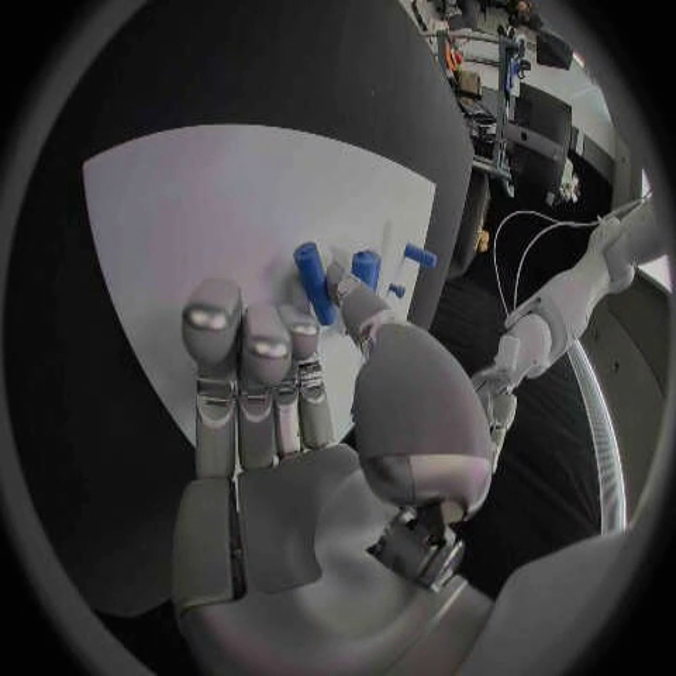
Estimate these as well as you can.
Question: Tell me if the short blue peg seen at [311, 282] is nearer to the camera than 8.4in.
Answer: Yes.

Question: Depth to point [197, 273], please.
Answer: 82mm.

